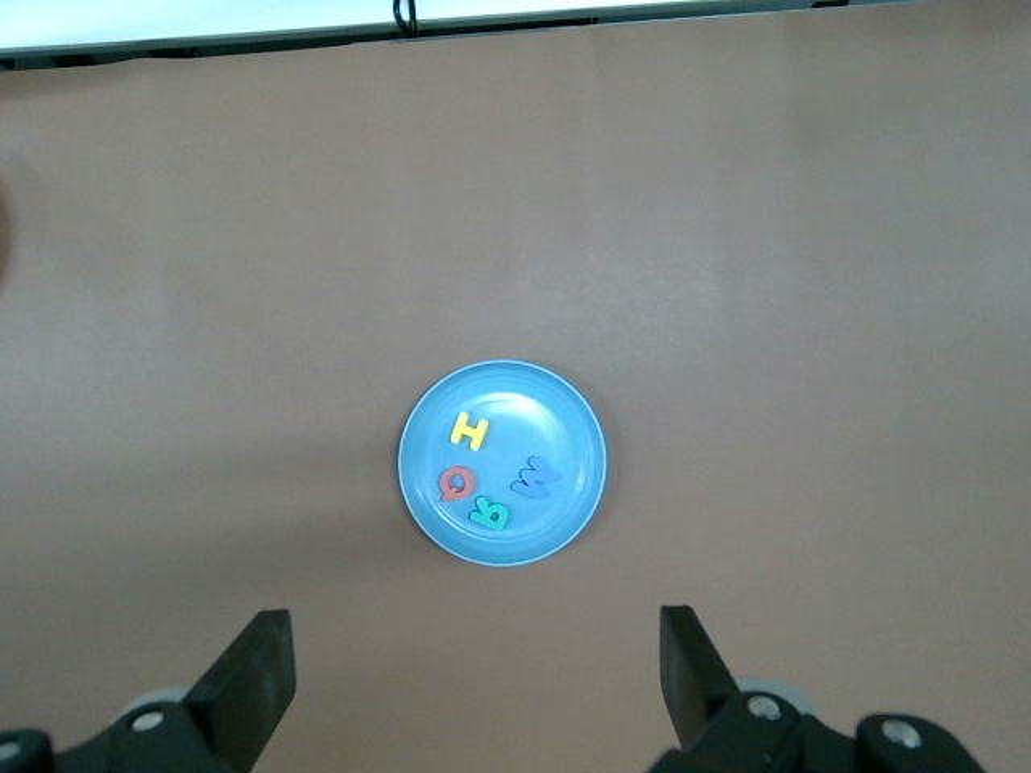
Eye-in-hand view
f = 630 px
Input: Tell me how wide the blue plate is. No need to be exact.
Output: 20 centimeters
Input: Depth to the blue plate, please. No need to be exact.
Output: 61 centimeters
